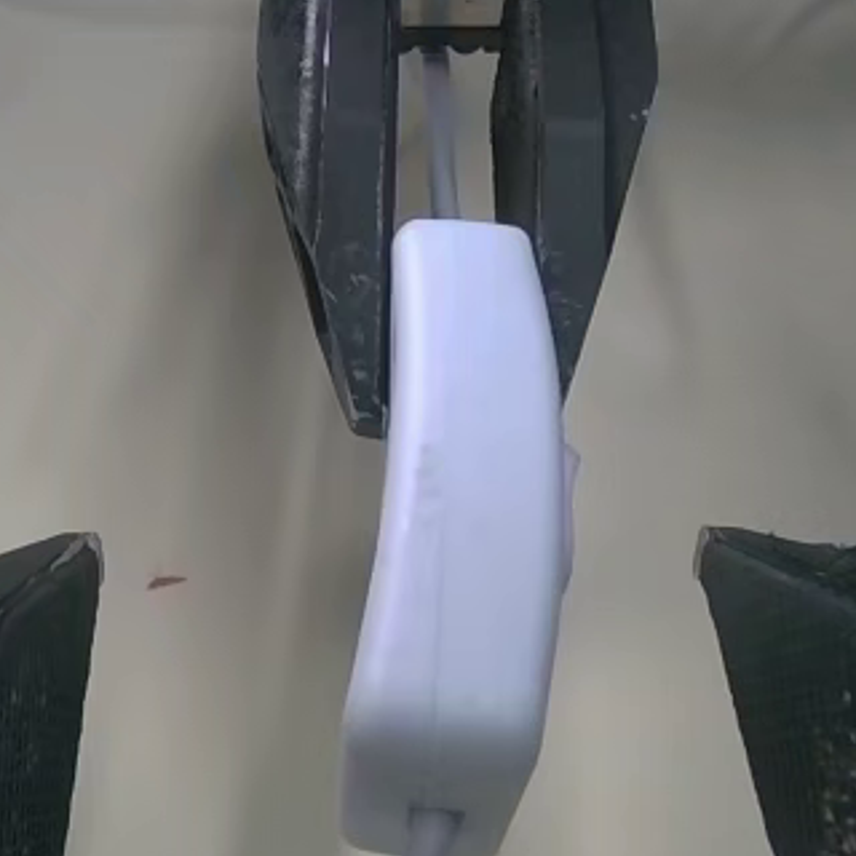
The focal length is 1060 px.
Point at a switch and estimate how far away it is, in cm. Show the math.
Pixel: (464, 536)
Endpoints: (382, 532), (568, 552)
Size in the image = √((568 − 382)² + (552 − 532)²) = 187 px
Real size ≈ 1.5 cm
Depth = focal length × real size / size in the image = 1060 × 1.5 / 187 = 8.5 cm
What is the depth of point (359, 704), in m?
0.078
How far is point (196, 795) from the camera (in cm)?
17.6
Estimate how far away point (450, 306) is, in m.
0.095
